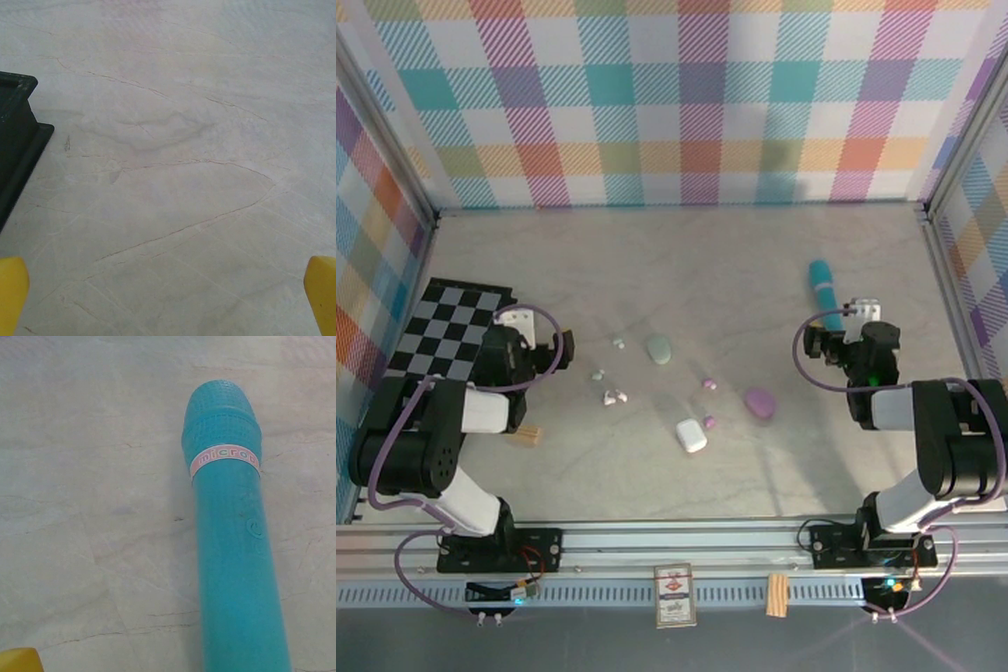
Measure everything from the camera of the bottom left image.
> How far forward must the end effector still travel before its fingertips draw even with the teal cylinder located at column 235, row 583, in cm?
4.9
